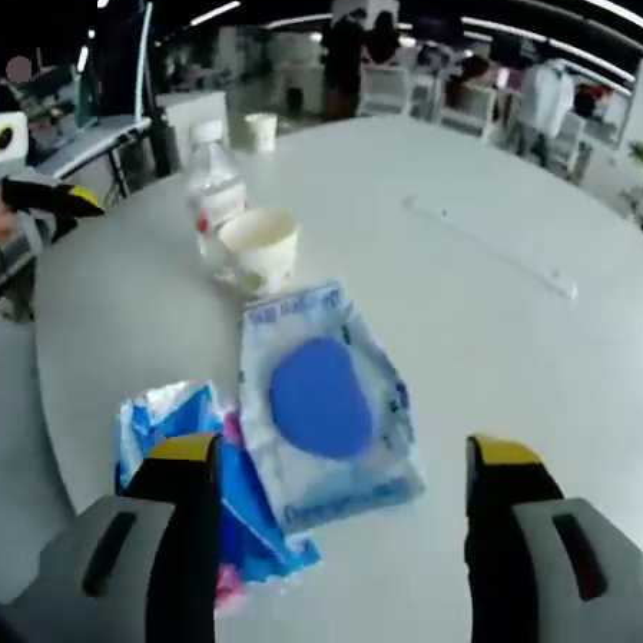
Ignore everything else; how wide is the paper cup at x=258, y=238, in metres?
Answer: About 0.063 metres.
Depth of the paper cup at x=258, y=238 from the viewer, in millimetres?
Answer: About 274 millimetres.
